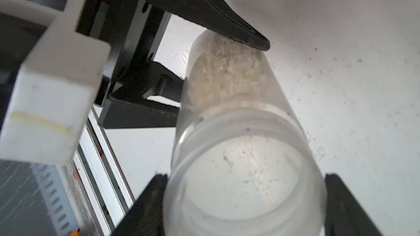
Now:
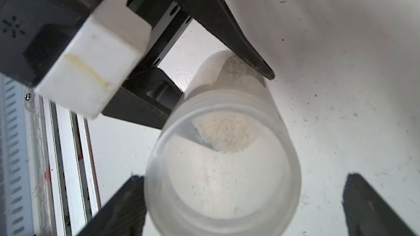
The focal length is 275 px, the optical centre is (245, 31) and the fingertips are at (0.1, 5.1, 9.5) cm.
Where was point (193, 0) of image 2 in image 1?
out of view
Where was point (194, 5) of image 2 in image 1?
out of view
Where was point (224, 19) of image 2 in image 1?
[200, 3]
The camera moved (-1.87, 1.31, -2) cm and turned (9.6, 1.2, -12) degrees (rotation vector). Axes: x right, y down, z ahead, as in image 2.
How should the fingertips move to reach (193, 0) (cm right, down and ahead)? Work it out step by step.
Match in image 1: out of view, so can't triangulate
Estimated depth: about 16.1 cm
Right of the camera = (x - centre x) * depth / focal length = (193 - 245) * 16.1 / 275 = -3.0 cm
Down from the camera = (y - centre y) * depth / focal length = (0 - 31) * 16.1 / 275 = -1.8 cm
Offset = (right, down, depth) - fingertips = (-3.0, -1.8, 16.1) - (0.1, 5.1, 9.5) = (-3.1, -6.9, 6.6) cm
Between the fingers? no
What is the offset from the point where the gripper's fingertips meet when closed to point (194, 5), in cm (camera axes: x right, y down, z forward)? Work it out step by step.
Match in image 1: out of view, so can't triangulate
Estimated depth: about 16.2 cm
Right of the camera = (x - centre x) * depth / focal length = (194 - 245) * 16.2 / 275 = -3.0 cm
Down from the camera = (y - centre y) * depth / focal length = (5 - 31) * 16.2 / 275 = -1.5 cm
Offset = (right, down, depth) - fingertips = (-3.0, -1.5, 16.2) - (0.1, 5.1, 9.5) = (-3.1, -6.6, 6.7) cm
Between the fingers? no
